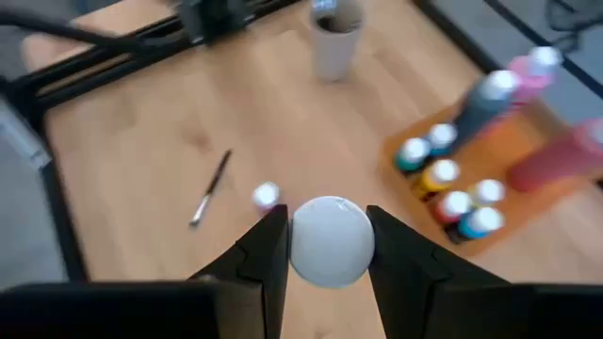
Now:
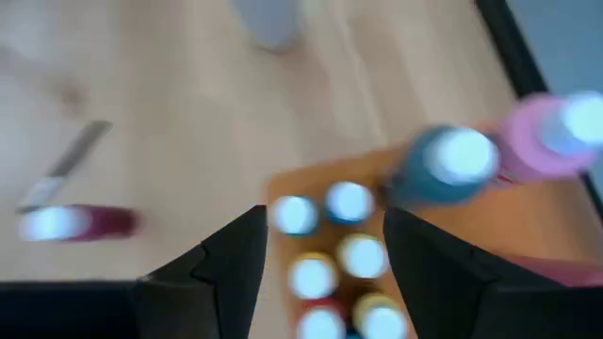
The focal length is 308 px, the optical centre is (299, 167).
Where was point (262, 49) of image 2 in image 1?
[326, 81]
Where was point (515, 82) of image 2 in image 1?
[481, 67]
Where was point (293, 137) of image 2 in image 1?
[367, 129]
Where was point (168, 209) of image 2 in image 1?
[299, 194]
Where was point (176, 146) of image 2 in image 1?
[290, 152]
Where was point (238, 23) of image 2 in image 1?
[304, 69]
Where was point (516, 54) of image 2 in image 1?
[478, 54]
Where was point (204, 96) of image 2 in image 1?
[298, 117]
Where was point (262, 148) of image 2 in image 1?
[350, 140]
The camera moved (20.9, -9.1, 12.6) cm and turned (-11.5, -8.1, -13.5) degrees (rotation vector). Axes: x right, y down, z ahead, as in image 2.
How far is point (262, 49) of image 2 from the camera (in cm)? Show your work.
Match in image 1: (326, 81)
Lens distortion: small
Without the rotation = (326, 81) rotated by (11.5, 8.1, 13.5) degrees = (404, 22)
Parallax in x = 404 - 262 = 142 px
Pixels from centre = 404 - 299 = 105 px
Depth = (focal length * move right - pixels from centre * move ahead) / parallax = (308 * 20.9 - 105 * 12.6) / 142 = (6437.2 - 1323) / 142 = 5114.2 / 142 = 36.0 cm
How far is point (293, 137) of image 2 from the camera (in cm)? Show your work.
Match in image 1: (367, 129)
Lens distortion: small
Without the rotation = (367, 129) rotated by (11.5, 8.1, 13.5) degrees = (434, 85)
Parallax in x = 434 - 293 = 141 px
Pixels from centre = 434 - 299 = 135 px
Depth = (focal length * move right - pixels from centre * move ahead) / parallax = (308 * 20.9 - 135 * 12.6) / 141 = (6437.2 - 1701) / 141 = 4736.2 / 141 = 33.6 cm
